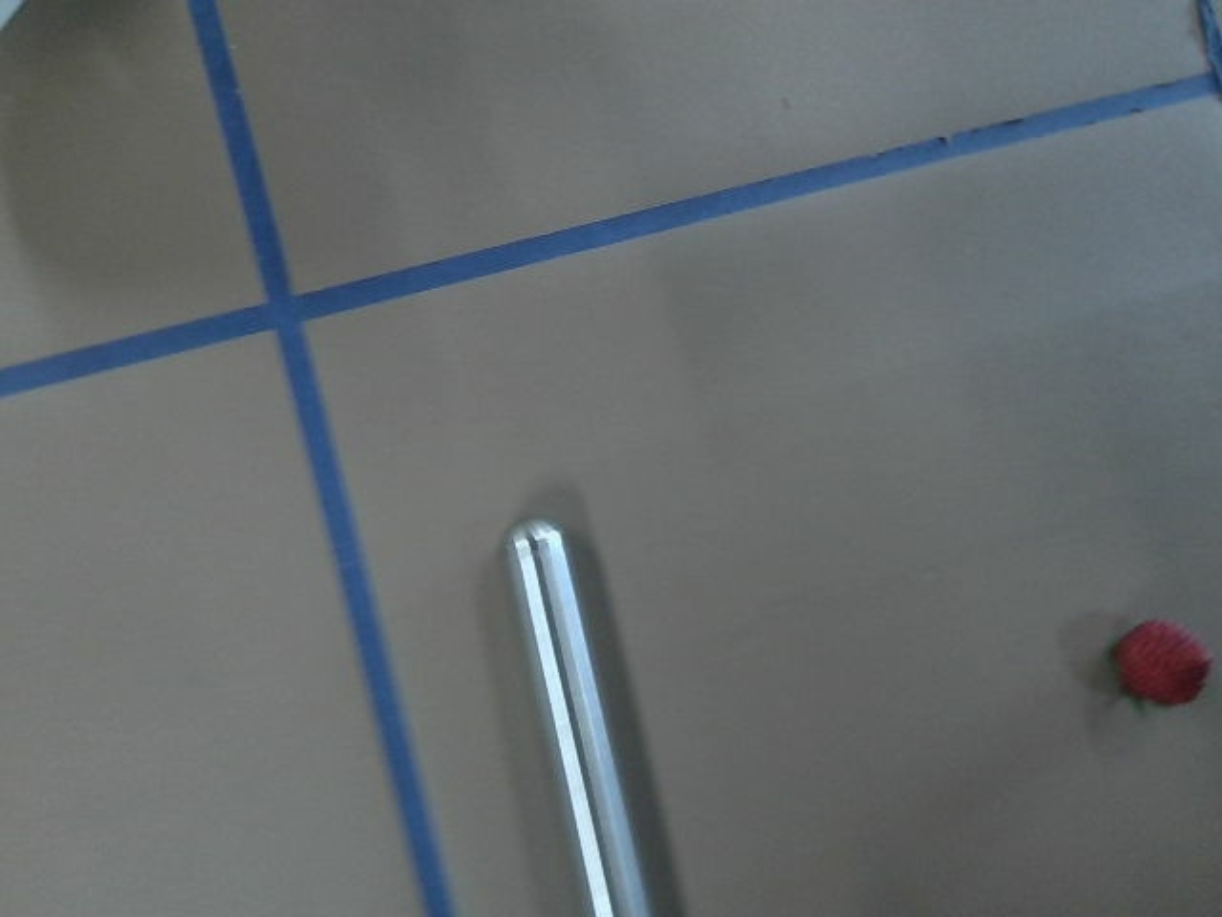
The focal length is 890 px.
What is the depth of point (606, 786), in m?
0.304
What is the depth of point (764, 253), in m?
0.344
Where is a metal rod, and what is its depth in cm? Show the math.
Location: (548, 602)
Endpoints: (551, 727), (605, 715)
Size in the image = √((605 - 551)² + (727 - 715)²) = 55 px
True size ≈ 1.9 cm
Depth = focal length × true size / size in the image = 890 × 1.9 / 55 = 30.7 cm
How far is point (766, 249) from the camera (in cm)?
34.4
